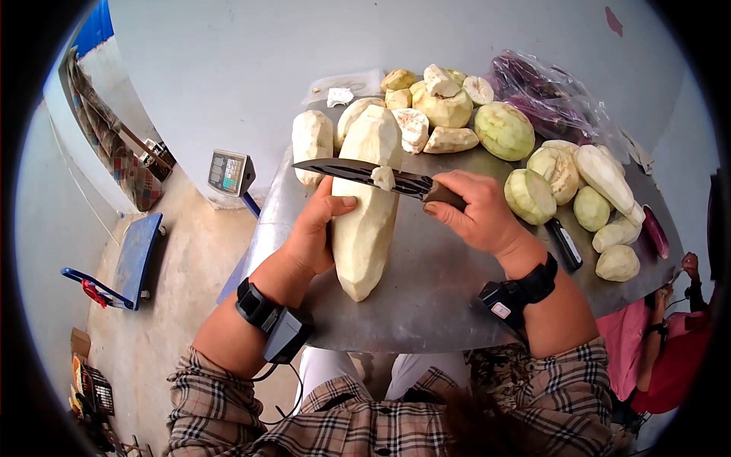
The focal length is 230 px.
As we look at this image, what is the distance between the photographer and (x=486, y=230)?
0.700ft

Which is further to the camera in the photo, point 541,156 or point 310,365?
point 310,365

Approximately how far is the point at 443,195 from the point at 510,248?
9.5 cm

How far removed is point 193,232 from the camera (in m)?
1.340

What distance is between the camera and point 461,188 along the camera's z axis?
0.730ft

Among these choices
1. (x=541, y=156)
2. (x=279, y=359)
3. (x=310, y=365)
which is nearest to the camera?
(x=279, y=359)

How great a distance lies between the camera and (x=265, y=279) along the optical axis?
0.744 feet

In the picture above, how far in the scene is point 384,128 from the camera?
23.1cm

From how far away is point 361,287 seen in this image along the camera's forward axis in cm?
25.6

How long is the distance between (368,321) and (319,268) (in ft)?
0.295

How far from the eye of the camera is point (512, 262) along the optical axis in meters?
0.220

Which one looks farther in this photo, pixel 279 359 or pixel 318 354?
pixel 318 354

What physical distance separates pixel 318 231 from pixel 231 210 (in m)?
1.530

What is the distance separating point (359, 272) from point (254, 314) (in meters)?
0.124

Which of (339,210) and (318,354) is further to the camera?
(318,354)

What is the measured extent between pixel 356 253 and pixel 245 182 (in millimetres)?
630

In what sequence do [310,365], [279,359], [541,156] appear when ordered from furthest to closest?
[310,365] > [541,156] > [279,359]

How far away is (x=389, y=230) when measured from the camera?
0.254m

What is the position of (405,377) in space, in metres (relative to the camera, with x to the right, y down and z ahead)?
(0.085, 0.363, 0.479)

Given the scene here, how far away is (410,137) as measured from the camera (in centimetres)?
41.4

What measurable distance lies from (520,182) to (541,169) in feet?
0.311

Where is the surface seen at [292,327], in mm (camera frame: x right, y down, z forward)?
(-75, 96, 202)

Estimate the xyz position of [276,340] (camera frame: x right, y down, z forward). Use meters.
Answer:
(-0.095, 0.115, 0.203)
